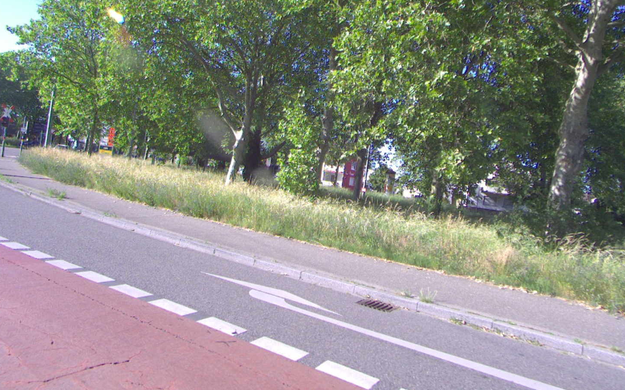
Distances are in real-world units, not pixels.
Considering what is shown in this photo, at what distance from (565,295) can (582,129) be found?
5.67 m

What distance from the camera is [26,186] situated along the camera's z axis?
50.2 ft

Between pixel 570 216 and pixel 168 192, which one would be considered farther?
pixel 168 192

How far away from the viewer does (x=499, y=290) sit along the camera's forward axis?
24.0ft

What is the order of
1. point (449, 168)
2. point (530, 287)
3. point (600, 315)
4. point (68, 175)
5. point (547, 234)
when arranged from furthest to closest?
point (68, 175) → point (547, 234) → point (449, 168) → point (530, 287) → point (600, 315)

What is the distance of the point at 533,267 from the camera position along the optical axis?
781 centimetres

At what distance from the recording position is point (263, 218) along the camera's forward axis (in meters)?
11.1

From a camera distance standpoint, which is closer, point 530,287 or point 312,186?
point 530,287

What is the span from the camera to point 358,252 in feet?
30.3

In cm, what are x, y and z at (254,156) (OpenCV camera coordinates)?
(-492, -320, 3639)

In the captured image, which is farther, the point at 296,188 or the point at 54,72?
the point at 54,72

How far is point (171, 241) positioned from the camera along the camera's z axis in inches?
349

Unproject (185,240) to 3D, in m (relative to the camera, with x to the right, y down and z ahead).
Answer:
(-2.59, 0.90, 8.66)

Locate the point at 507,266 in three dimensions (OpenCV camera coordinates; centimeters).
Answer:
(368, 130, 807)

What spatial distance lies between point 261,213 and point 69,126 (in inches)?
1157

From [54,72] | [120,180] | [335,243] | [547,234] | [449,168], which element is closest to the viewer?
[449,168]

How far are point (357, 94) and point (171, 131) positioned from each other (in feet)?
102

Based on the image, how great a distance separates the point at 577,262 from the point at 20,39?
34.5m

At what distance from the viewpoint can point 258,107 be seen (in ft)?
98.2

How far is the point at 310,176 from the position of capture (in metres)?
17.1

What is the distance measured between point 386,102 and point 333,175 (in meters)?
66.5

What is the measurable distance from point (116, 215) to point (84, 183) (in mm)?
7542

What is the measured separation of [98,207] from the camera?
1199 centimetres
